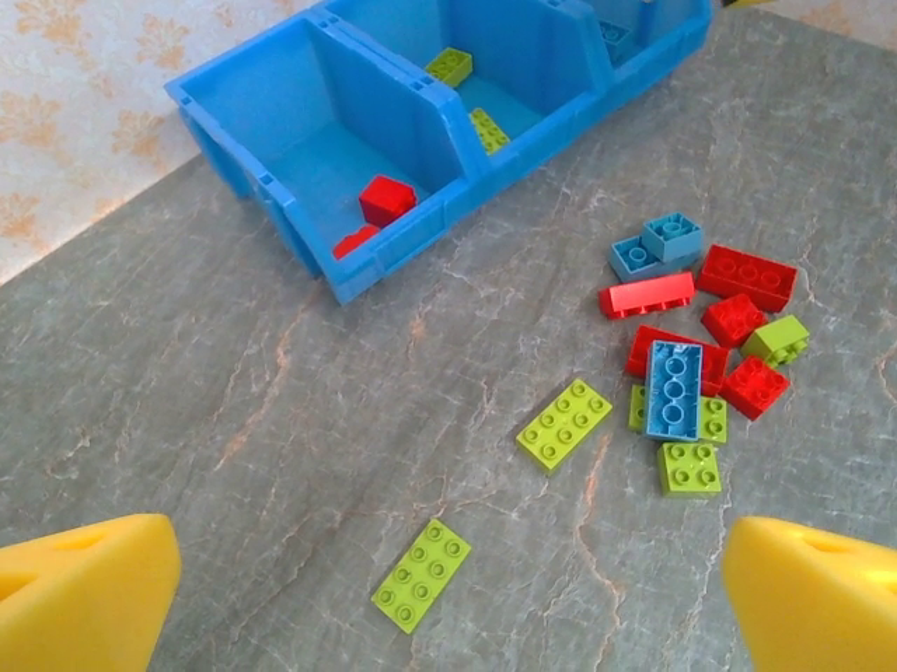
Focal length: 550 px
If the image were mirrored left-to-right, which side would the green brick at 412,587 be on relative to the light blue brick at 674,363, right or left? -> right
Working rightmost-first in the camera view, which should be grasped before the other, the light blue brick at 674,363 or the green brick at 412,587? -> the light blue brick
